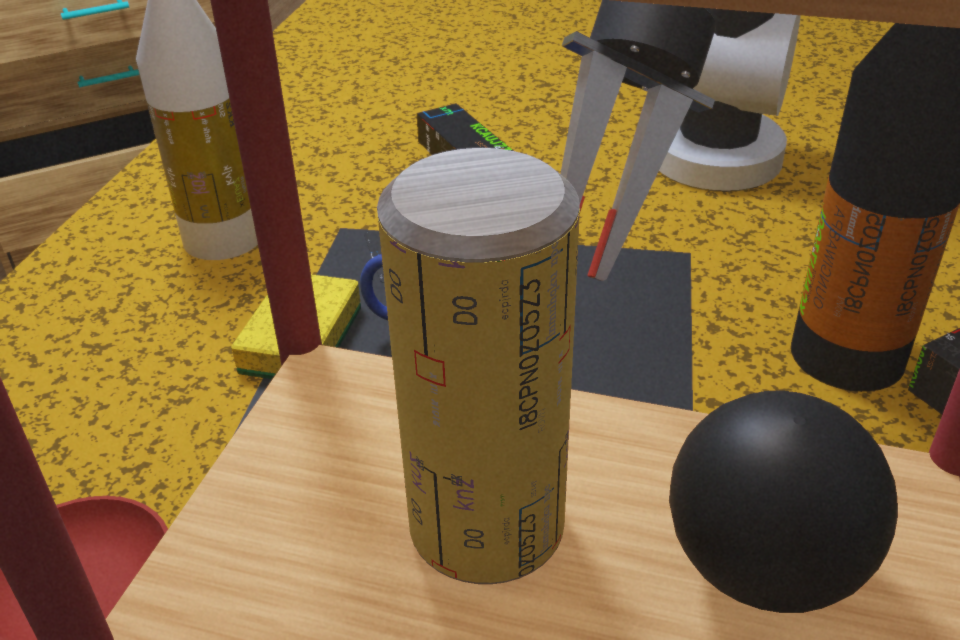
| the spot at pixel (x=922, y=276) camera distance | 67.6cm |
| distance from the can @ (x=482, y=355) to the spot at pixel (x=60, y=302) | 70.7cm |
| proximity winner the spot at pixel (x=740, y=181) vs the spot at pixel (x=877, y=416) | the spot at pixel (x=877, y=416) |
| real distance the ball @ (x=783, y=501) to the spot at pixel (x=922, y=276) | 47.7cm |
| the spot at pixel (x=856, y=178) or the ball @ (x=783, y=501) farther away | the spot at pixel (x=856, y=178) |
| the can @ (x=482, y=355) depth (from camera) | 25.0cm |
